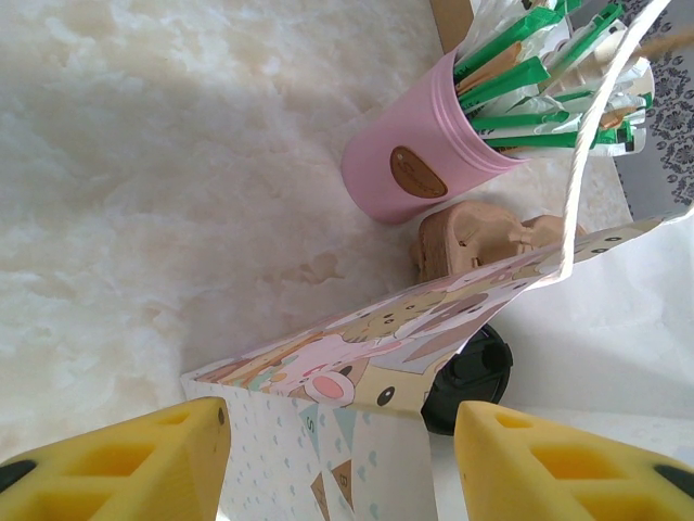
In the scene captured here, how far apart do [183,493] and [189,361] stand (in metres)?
0.267

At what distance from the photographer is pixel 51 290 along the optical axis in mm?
286

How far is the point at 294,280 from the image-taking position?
37.6cm

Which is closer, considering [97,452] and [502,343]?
[97,452]

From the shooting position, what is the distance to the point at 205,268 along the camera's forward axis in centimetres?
34.0

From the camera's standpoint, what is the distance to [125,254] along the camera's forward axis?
0.314 meters

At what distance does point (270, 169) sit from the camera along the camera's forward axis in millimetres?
388

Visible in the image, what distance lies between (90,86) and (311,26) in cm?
23.5

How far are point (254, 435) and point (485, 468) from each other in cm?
11.7

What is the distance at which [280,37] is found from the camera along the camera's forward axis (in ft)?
1.403

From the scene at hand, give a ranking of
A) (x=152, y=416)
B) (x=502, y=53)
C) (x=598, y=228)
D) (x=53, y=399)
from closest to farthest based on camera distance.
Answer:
(x=152, y=416) < (x=502, y=53) < (x=53, y=399) < (x=598, y=228)

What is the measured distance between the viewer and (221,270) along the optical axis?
346 millimetres

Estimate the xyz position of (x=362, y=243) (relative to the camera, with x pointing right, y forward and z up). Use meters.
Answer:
(0.022, 0.420, 0.020)

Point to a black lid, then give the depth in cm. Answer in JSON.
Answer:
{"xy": [468, 375], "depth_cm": 27.8}

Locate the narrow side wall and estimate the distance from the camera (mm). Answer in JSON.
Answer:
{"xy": [325, 445], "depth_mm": 116}

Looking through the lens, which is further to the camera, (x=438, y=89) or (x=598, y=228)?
(x=598, y=228)

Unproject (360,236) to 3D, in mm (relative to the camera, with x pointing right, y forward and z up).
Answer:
(20, 421, 28)

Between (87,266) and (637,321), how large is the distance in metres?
0.353

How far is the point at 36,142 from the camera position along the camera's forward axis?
0.989 ft
